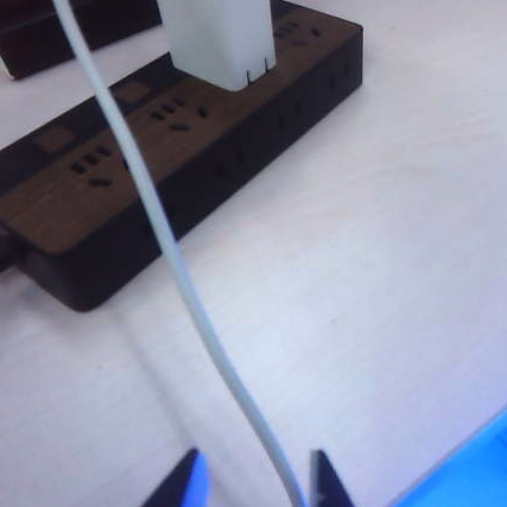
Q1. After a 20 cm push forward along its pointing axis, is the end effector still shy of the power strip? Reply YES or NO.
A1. NO

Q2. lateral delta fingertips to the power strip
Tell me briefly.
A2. It's 8.3 cm to the left.

